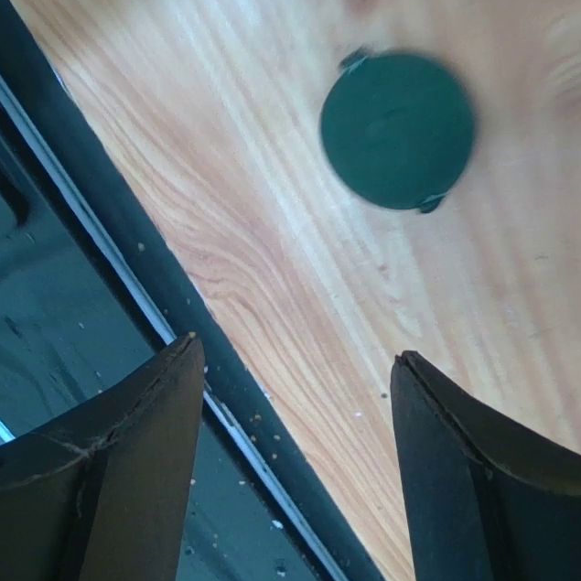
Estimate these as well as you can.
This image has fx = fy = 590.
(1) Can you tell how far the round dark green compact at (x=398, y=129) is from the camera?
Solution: From where the picture was taken, the round dark green compact at (x=398, y=129) is about 200 millimeters away.
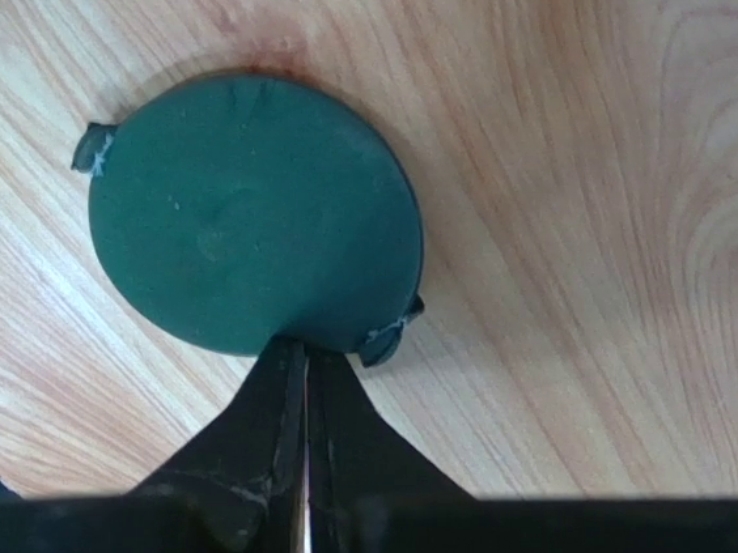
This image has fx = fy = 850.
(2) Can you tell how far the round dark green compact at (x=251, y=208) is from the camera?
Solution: From where the picture was taken, the round dark green compact at (x=251, y=208) is about 129 millimeters away.
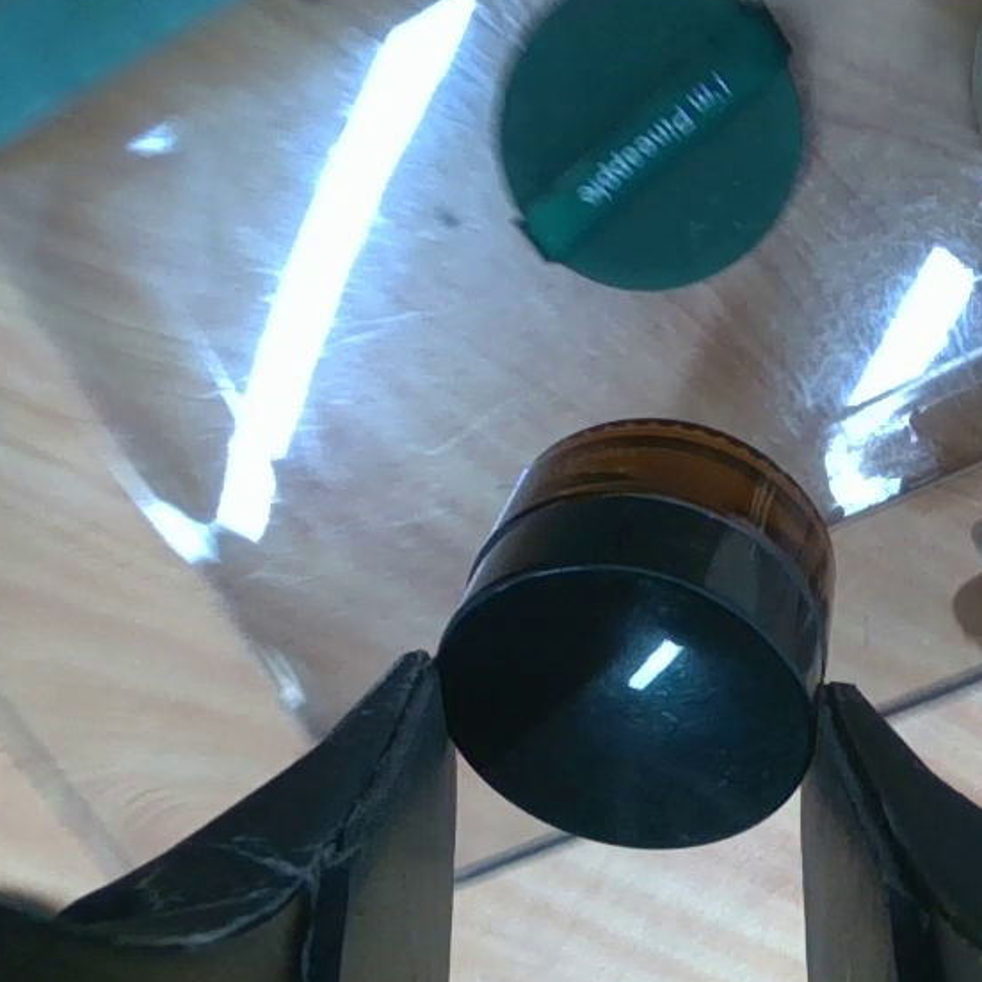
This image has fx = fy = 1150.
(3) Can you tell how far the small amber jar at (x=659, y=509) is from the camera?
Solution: From where the picture was taken, the small amber jar at (x=659, y=509) is about 130 millimeters away.
